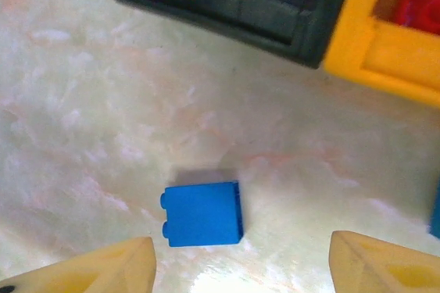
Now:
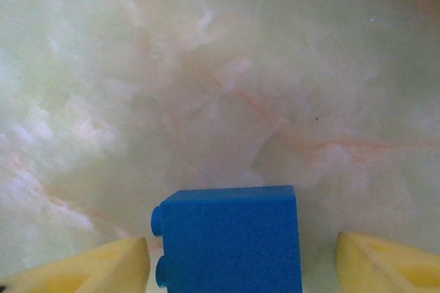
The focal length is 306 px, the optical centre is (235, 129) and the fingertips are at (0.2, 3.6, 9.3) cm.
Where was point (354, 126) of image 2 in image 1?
[270, 146]
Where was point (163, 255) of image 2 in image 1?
[166, 221]
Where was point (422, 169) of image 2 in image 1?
[307, 168]
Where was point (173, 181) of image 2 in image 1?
[173, 180]
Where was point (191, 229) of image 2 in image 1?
[180, 203]
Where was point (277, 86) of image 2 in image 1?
[229, 125]
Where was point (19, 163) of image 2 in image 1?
[87, 173]
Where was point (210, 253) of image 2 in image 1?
[191, 216]
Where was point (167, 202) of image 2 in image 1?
[168, 190]
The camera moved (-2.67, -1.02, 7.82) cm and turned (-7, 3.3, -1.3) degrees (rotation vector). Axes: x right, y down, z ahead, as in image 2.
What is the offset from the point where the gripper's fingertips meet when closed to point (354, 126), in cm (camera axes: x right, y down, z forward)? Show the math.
In image 1: (270, 146)
Lens distortion: small
Without the rotation = (270, 146) rotated by (7, -3.3, 1.3) degrees = (252, 109)
Shift in x = 252 - 354 = -102 px
Pixels from centre = 252 - 235 = 17 px
Depth = (focal length · move right - pixels from centre · move ahead) / shift = (306 · (-2.67) - 17 · 7.82) / (-102) = (-817.02 - 132.94) / (-102) = -949.96 / (-102) = 9.3 cm
Right of the camera = (x - centre x) · depth / focal length = (354 - 235) · 9.3 / 306 = 3.6 cm
Down from the camera = (y - centre y) · depth / focal length = (126 - 129) · 9.3 / 306 = -0.1 cm
Offset = (right, down, depth) - fingertips = (3.6, -0.1, 9.3) - (0.2, 3.6, 9.3) = (3.4, -3.7, 0.0) cm
If I closed now, would that point be between the fingertips? no
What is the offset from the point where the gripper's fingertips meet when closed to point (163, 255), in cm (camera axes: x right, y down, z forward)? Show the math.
In image 1: (166, 221)
Lens distortion: small
Without the rotation = (166, 221) rotated by (7, -3.3, 1.3) degrees = (148, 181)
Shift in y = 181 - 255 = -74 px
Pixels from centre = 181 - 129 = 52 px
Depth = (focal length · move down - pixels from centre · move ahead) / shift = (306 · (-1.02) - 52 · 7.82) / (-74) = (-312.12 - 406.64) / (-74) = -718.76 / (-74) = 9.7 cm
Right of the camera = (x - centre x) · depth / focal length = (163 - 235) · 9.7 / 306 = -2.3 cm
Down from the camera = (y - centre y) · depth / focal length = (255 - 129) · 9.7 / 306 = 4.0 cm
Offset = (right, down, depth) - fingertips = (-2.3, 4.0, 9.7) - (0.2, 3.6, 9.3) = (-2.5, 0.4, 0.4) cm
If I closed now, would that point be between the fingertips? maybe
